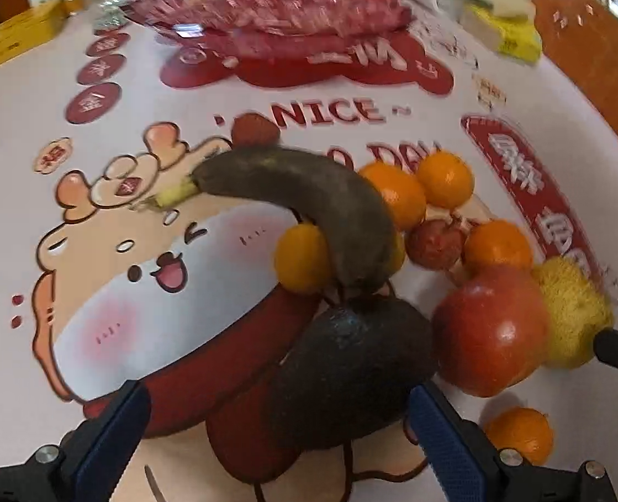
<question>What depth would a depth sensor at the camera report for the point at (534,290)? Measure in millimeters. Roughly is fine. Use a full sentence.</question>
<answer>The image puts the point at (534,290) at a depth of 137 millimeters.</answer>
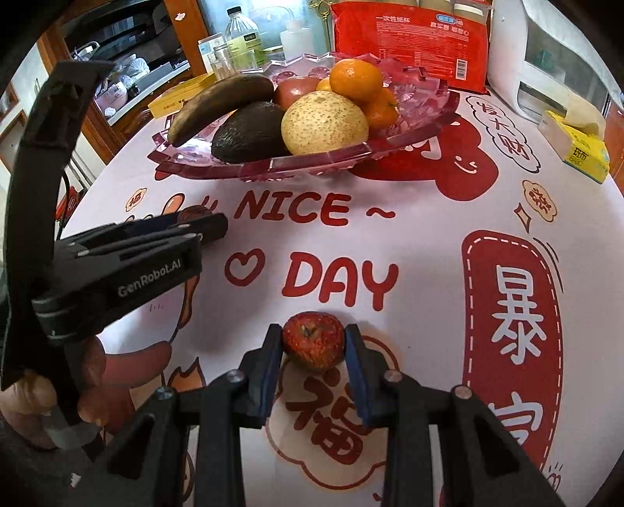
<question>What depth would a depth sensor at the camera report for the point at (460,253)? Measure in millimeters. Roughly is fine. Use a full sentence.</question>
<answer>The image puts the point at (460,253) at a depth of 142 millimeters.</answer>
